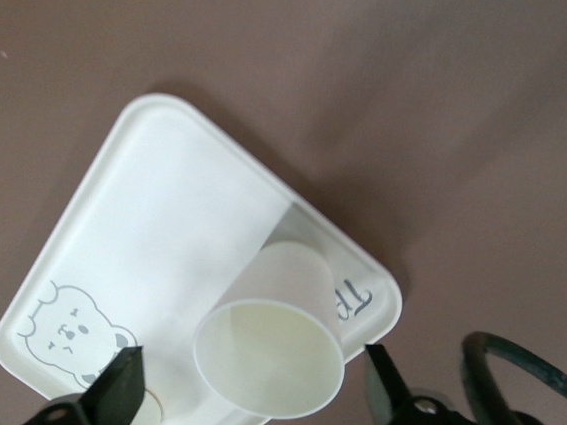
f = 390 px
- Does point (x=323, y=345) fall at a range of less than 10 cm from the camera? Answer yes or no.
- No.
- Checking: how far is point (x=524, y=59) from point (x=323, y=345)? Answer in a sentence.
- That's roughly 17.8 cm.
- hey which is further back, point (x=405, y=337) or point (x=524, y=59)
Answer in a sentence.
- I think point (x=405, y=337).
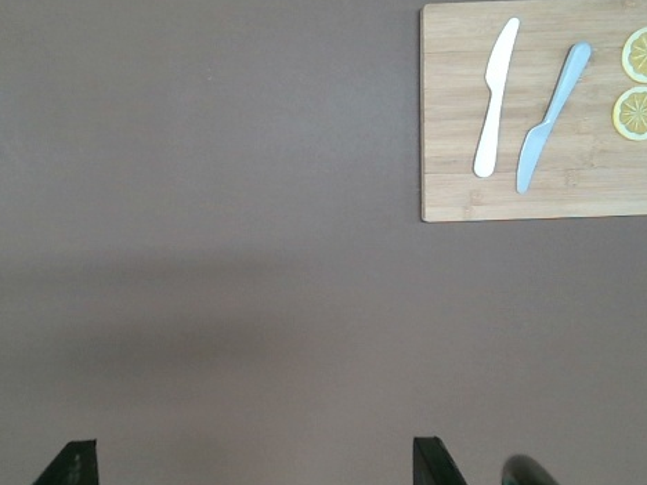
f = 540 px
- Does point (x=127, y=415) fall at a range of less than 100 cm from the camera? Answer yes or no.
- Yes.
- Checking: how far is point (x=577, y=98) from point (x=293, y=177)? Answer in a sentence.
- That's roughly 32.8 cm.
